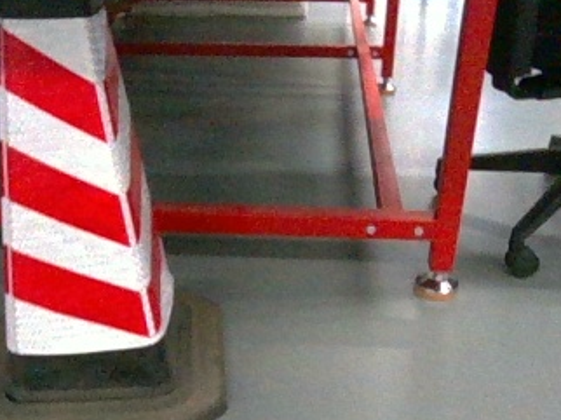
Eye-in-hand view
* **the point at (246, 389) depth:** 1003 millimeters
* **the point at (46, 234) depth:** 864 millimeters
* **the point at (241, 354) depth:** 1081 millimeters
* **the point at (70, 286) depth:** 886 millimeters
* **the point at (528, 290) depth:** 1273 millimeters
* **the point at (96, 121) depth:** 834 millimeters
